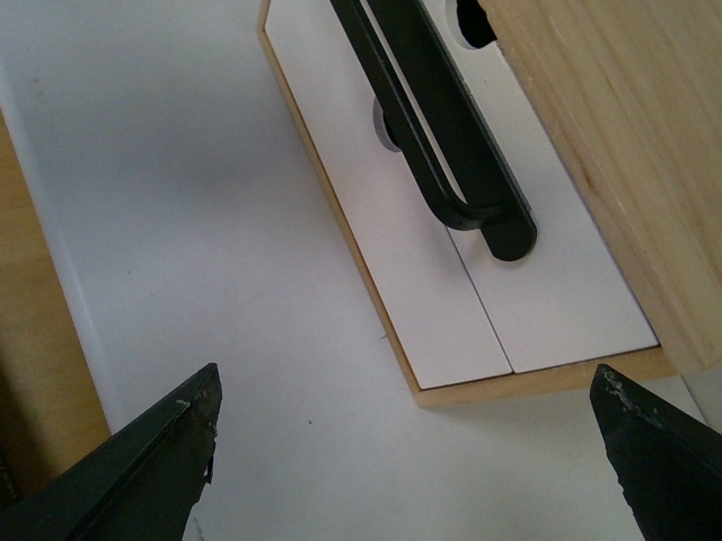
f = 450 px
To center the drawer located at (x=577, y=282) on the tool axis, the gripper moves 81 millimeters right and 26 millimeters down.
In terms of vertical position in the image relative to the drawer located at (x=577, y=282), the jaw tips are further down.
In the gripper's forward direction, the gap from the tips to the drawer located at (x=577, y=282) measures 84 millimeters.
